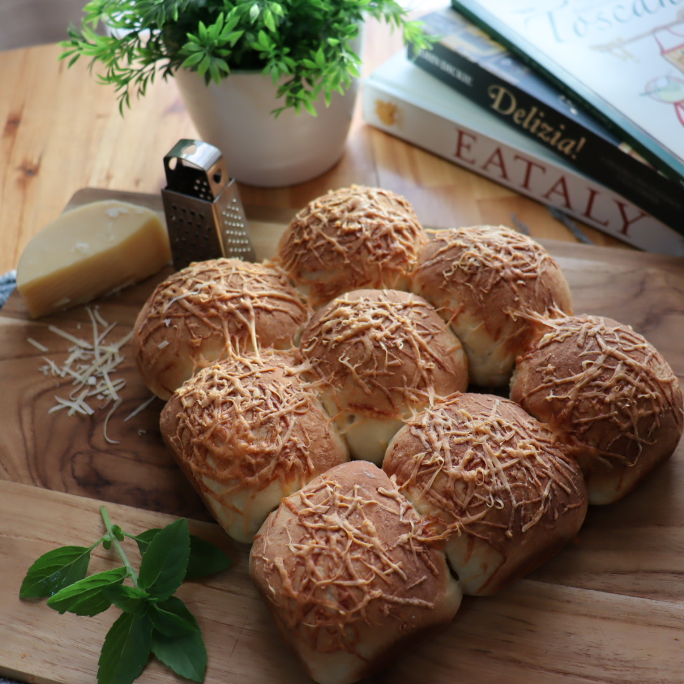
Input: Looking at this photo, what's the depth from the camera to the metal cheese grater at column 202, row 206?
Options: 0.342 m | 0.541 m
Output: 0.541 m
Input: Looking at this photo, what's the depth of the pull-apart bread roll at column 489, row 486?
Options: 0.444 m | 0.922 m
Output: 0.444 m
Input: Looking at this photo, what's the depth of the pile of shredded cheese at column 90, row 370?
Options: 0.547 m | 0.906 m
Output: 0.547 m
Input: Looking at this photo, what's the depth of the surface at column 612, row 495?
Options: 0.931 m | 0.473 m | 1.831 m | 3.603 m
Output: 0.473 m
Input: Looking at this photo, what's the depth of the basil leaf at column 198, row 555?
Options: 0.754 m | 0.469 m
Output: 0.469 m
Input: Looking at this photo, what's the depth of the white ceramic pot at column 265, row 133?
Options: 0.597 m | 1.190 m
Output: 0.597 m
